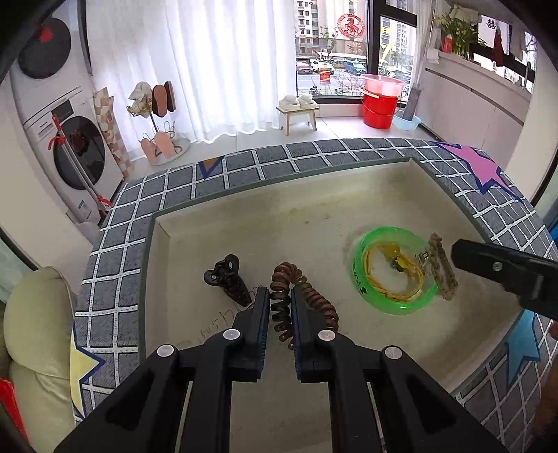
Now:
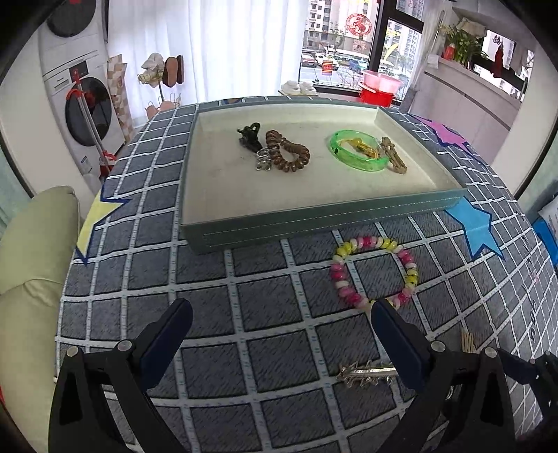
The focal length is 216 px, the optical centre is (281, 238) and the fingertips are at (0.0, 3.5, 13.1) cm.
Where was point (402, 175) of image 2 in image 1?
[453, 301]
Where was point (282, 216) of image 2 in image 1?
out of view
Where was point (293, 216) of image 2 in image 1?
out of view
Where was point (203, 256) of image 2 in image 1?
out of view
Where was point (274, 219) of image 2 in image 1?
out of view
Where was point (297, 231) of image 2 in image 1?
out of view
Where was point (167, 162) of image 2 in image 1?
[131, 303]
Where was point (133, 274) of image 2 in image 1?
out of view
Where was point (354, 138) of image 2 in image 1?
[387, 243]
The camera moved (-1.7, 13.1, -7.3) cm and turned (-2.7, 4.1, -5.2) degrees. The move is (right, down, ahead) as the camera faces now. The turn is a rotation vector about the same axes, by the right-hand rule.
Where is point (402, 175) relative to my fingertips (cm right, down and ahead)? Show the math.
Same point in image 1: (453, 301)
Lens distortion: too large to triangulate
Depth by eye ≈ 22.4 cm
Right of the camera ≈ 14.7 cm
Down from the camera ≈ -7.7 cm
Offset = (right, down, depth) − fingertips = (14.7, -7.7, 22.4) − (0.0, 3.5, 13.1) = (14.7, -11.2, 9.3) cm
Would closing now pinch that exact spot? no
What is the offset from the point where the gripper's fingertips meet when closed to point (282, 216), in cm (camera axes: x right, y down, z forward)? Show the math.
Same point in image 1: out of view, so can't triangulate
Depth by eye ≈ 13.8 cm
Right of the camera = (x − centre x) × depth / focal length = (282 − 281) × 13.8 / 216 = 0.1 cm
Down from the camera = (y − centre y) × depth / focal length = (216 − 238) × 13.8 / 216 = -1.4 cm
Offset = (right, down, depth) − fingertips = (0.1, -1.4, 13.8) − (0.0, 3.5, 13.1) = (0.1, -4.9, 0.7) cm
Would closing now pinch that exact spot? no
